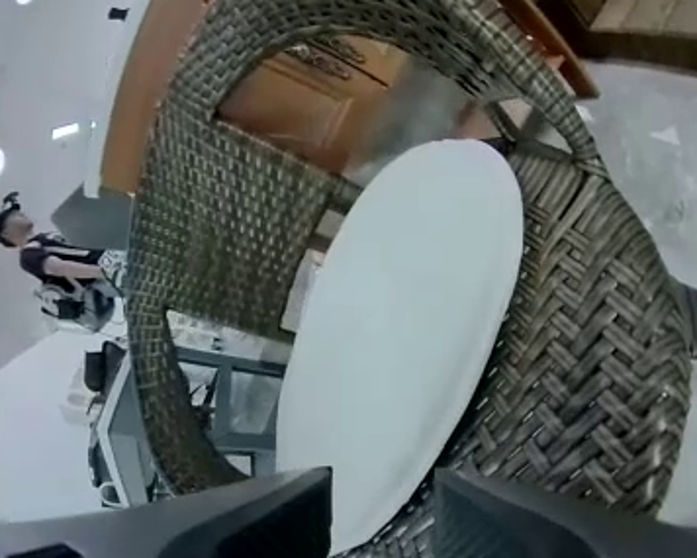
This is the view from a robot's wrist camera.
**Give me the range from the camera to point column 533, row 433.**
9.9 centimeters

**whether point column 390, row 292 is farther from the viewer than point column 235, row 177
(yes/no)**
No

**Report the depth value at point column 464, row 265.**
16.3 centimeters

